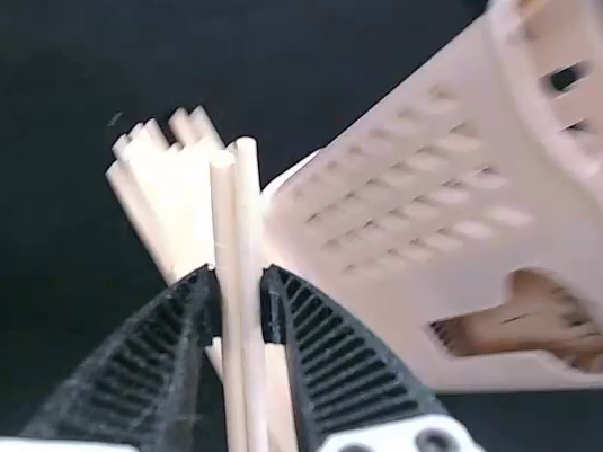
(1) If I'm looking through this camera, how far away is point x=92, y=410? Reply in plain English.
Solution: The distance between the lens and point x=92, y=410 is 83 mm.
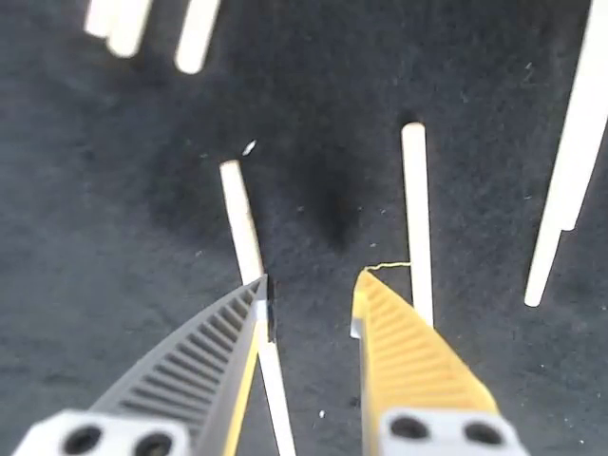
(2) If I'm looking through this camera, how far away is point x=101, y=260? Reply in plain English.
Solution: The distance between the lens and point x=101, y=260 is 128 mm.
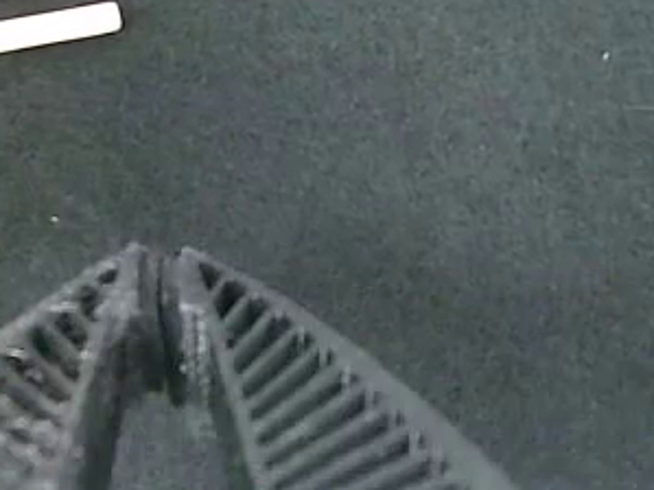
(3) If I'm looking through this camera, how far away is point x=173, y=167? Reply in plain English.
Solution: The distance between the lens and point x=173, y=167 is 180 mm.
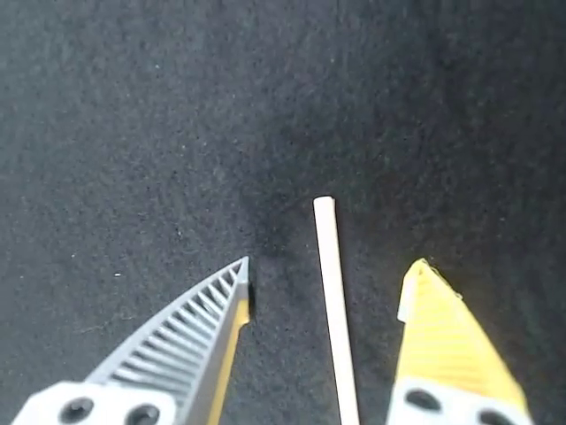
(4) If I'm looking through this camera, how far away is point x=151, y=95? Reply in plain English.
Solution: The distance between the lens and point x=151, y=95 is 136 mm.
